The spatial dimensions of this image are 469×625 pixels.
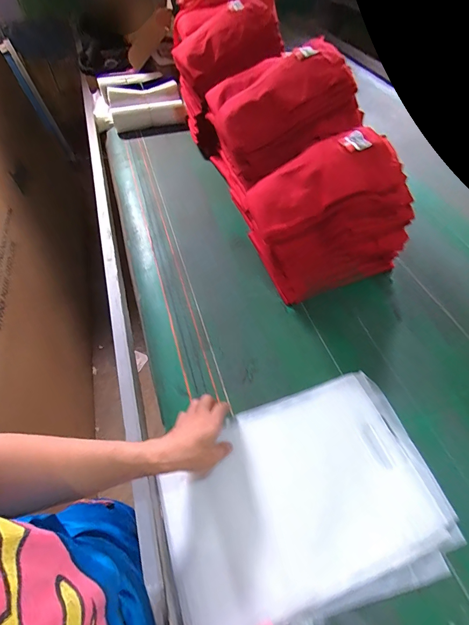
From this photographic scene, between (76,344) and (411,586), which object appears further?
(76,344)

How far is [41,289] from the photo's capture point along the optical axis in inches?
60.30

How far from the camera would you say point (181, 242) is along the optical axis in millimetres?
877

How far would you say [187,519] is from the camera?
49.3 centimetres

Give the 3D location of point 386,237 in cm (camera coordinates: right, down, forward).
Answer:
(29.9, -14.8, 65.9)

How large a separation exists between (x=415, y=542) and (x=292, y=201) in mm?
559

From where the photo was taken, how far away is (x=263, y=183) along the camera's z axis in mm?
650

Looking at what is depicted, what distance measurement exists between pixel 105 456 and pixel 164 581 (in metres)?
0.203

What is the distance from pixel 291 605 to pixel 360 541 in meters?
0.123

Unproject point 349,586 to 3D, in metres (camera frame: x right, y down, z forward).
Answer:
(0.151, 0.360, 0.441)

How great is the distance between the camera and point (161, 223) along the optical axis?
0.904 meters

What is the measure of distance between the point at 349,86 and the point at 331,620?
2.782 feet

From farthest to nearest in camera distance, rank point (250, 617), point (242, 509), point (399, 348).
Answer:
point (399, 348)
point (242, 509)
point (250, 617)

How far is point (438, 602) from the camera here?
1.411ft

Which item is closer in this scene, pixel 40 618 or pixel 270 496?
pixel 40 618

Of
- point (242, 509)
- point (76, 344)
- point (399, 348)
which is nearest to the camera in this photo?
point (242, 509)

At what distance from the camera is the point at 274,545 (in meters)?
0.479

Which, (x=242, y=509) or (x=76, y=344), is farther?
(x=76, y=344)

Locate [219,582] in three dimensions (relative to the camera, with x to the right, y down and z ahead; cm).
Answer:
(-2.0, 36.4, 45.1)

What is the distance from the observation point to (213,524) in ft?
1.624

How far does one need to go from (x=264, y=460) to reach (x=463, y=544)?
291 mm

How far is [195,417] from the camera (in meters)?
0.504

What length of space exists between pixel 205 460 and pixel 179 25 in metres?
1.376
